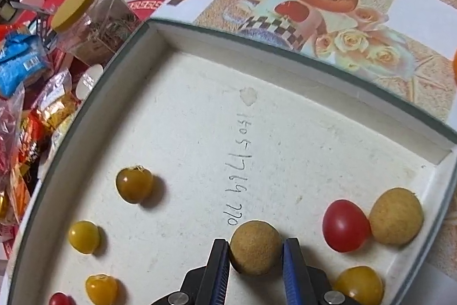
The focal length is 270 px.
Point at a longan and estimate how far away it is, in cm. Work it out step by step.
Location: (255, 247)
Edges: (256, 220), (256, 275)
Apparent span = 275 − 220 = 55 px
Real span ≈ 2.6 cm
Depth = focal length × real span / apparent span = 270 × 2.6 / 55 = 12.8 cm
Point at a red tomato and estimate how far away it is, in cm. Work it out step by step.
Location: (346, 226)
Edges: (324, 240), (363, 212)
Apparent span = √((363 − 324)² + (240 − 212)²) = 48 px
Real span ≈ 2.1 cm
Depth = focal length × real span / apparent span = 270 × 2.1 / 48 = 11.8 cm
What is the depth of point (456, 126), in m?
0.125
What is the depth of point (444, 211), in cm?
8.8
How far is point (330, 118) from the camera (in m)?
0.141
